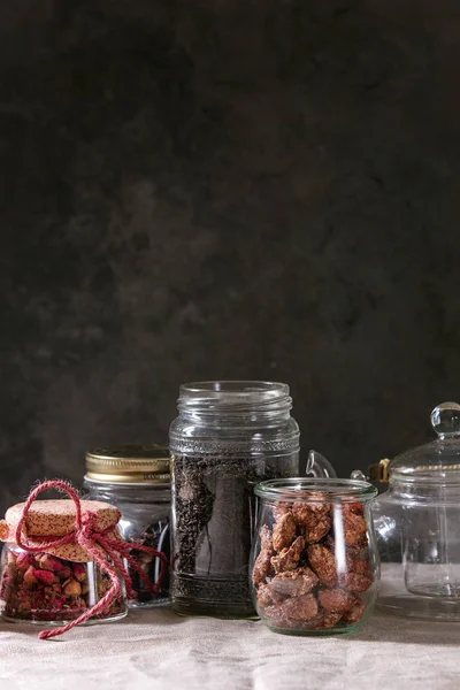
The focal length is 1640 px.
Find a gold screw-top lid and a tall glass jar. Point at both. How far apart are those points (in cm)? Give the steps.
Gold screw-top lid: pixel (129, 465), depth: about 106.4 cm
Tall glass jar: pixel (224, 487), depth: about 101.1 cm
Gap in the image plane: about 6.3 cm
Depth gap = 106.4 - 101.1 = 5.3 cm
Distance = sqrt(gap in the image plane^2 + depth gap^2) = sqrt(6.3^2 + 5.3^2) = 8.2 cm
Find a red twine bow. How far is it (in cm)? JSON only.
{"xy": [89, 544], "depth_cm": 98.6}
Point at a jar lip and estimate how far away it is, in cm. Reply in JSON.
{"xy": [314, 489], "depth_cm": 99.7}
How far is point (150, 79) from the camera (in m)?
1.18
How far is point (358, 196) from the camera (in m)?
1.18
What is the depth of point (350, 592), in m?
0.96
